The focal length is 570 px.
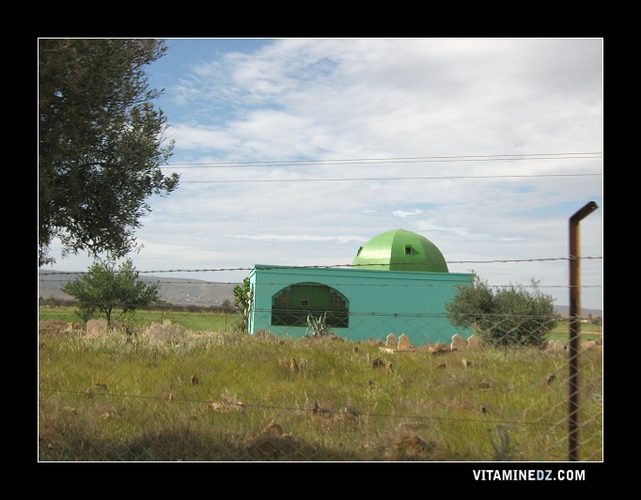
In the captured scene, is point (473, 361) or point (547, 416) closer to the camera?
point (547, 416)

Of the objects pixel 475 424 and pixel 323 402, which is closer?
pixel 475 424

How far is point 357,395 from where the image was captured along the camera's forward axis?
28.7 ft

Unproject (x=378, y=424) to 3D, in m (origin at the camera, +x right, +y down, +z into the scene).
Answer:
(0.73, 2.20, 7.14)

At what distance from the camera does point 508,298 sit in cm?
1936

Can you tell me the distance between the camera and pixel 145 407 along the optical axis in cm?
800

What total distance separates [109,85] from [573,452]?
22.9 ft

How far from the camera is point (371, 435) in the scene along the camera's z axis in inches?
267

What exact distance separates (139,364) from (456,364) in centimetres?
629

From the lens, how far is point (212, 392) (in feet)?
30.5

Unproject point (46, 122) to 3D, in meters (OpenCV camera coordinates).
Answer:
(-3.46, -1.61, 7.14)

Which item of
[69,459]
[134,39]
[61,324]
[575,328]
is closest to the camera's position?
[575,328]

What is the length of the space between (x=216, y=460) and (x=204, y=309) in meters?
2.15

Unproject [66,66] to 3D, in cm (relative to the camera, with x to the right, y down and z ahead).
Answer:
(-311, -224, 691)

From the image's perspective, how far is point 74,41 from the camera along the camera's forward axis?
697cm

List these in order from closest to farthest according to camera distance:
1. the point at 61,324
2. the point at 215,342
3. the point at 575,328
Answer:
the point at 575,328
the point at 215,342
the point at 61,324

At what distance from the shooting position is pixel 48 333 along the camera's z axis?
54.9 feet

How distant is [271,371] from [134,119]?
500 centimetres

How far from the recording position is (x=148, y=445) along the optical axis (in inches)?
267

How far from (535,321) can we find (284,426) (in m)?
9.82

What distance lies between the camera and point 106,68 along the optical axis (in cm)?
738

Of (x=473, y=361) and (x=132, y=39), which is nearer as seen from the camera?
(x=132, y=39)

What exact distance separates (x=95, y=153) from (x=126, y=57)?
54.7 inches
